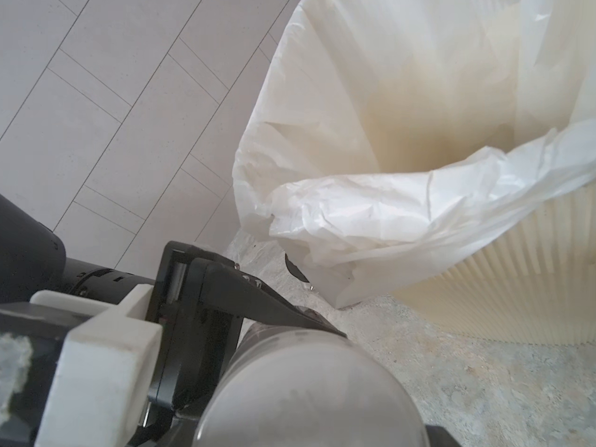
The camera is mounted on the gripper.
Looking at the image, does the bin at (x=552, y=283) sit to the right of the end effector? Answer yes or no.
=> yes
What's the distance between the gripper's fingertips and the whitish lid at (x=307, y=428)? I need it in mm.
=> 18 millimetres
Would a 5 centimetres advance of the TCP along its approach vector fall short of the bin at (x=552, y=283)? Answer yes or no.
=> yes
